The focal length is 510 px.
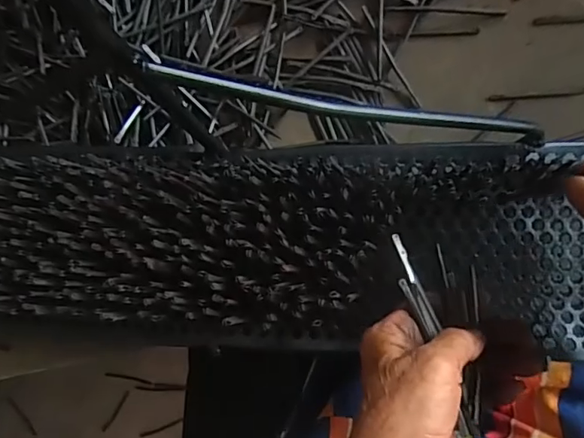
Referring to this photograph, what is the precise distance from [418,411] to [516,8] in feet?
1.134

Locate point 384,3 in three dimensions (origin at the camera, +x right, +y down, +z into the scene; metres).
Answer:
(0.077, -0.181, 0.440)

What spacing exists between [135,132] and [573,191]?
333 mm

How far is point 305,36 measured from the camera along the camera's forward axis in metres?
0.454

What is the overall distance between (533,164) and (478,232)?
5.7 centimetres

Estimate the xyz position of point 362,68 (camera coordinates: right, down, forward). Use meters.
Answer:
(0.060, -0.128, 0.443)

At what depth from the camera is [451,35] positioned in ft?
1.435

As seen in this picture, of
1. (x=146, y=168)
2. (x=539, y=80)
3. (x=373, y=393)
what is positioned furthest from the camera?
(x=539, y=80)

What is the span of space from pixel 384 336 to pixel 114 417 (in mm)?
914

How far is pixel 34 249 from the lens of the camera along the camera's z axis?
0.351 meters

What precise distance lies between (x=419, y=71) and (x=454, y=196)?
136mm

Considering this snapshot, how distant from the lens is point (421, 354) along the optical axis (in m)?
0.270

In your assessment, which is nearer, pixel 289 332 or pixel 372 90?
pixel 289 332

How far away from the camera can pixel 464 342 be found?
0.928ft

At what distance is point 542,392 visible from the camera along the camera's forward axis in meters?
0.409

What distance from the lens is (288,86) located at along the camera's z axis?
44.1cm

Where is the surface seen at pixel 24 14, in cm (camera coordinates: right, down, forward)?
(-22.7, -17.3, 43.6)

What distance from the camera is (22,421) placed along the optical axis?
1.025m

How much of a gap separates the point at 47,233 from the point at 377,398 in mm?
247

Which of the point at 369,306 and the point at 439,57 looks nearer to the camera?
the point at 369,306

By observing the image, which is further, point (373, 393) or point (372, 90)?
point (372, 90)

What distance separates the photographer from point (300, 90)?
44.1cm

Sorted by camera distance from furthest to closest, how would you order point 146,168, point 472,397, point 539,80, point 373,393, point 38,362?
point 38,362 → point 539,80 → point 146,168 → point 472,397 → point 373,393
